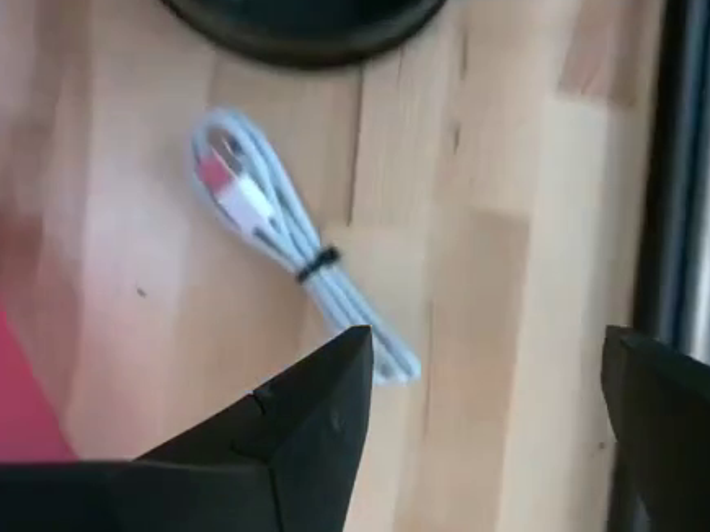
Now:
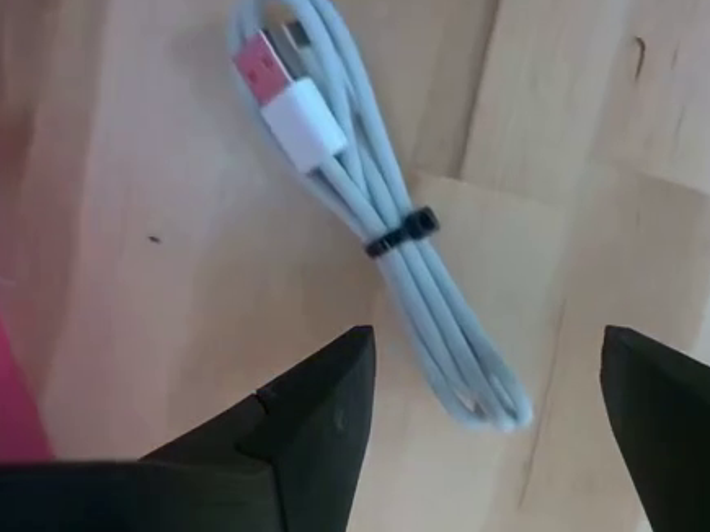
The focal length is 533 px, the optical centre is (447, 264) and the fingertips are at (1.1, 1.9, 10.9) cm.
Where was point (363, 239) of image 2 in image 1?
[292, 272]
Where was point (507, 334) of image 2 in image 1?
[396, 321]
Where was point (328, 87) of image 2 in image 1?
[258, 176]
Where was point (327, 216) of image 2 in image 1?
[266, 260]
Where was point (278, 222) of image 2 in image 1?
[230, 269]
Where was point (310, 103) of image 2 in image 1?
[249, 189]
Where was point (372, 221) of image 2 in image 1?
[298, 259]
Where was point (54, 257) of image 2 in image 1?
[66, 315]
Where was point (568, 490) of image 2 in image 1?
[457, 421]
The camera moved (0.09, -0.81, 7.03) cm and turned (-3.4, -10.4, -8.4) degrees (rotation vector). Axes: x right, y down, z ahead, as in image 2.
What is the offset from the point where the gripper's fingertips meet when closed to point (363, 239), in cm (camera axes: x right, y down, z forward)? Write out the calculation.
In image 1: (292, 272)
Lens distortion: small
Corrected for the turn = (292, 272) rotated by (3.4, 10.4, 8.4) degrees = (395, 226)
Shift in x = 395 - 363 = 32 px
Pixels from centre = 395 - 447 = -52 px
Depth = (focal length * move right - pixels from centre * move ahead) / shift = (533 * 0.09 - (-52) * 7.03) / 32 = (47.97 - (-365.56)) / 32 = 413.53 / 32 = 12.9 cm
Right of the camera = (x - centre x) * depth / focal length = (363 - 447) * 12.9 / 533 = -2.0 cm
Down from the camera = (y - centre y) * depth / focal length = (239 - 264) * 12.9 / 533 = -0.6 cm
Offset = (right, down, depth) - fingertips = (-2.0, -0.6, 12.9) - (1.1, 1.9, 10.9) = (-3.1, -2.5, 2.0) cm
Would the fingertips close on that exact spot? no
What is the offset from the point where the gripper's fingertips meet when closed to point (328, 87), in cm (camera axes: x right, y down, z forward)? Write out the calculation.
In image 1: (258, 176)
Lens distortion: small
Corrected for the turn = (258, 176) rotated by (3.4, 10.4, 8.4) degrees = (376, 129)
Shift in x = 376 - 328 = 48 px
Pixels from centre = 376 - 447 = -71 px
Depth = (focal length * move right - pixels from centre * move ahead) / shift = (533 * 0.09 - (-71) * 7.03) / 48 = (47.97 - (-499.13)) / 48 = 547.1 / 48 = 11.4 cm
Right of the camera = (x - centre x) * depth / focal length = (328 - 447) * 11.4 / 533 = -2.5 cm
Down from the camera = (y - centre y) * depth / focal length = (87 - 264) * 11.4 / 533 = -3.8 cm
Offset = (right, down, depth) - fingertips = (-2.5, -3.8, 11.4) - (1.1, 1.9, 10.9) = (-3.6, -5.7, 0.5) cm
Would the fingertips close on that exact spot? no
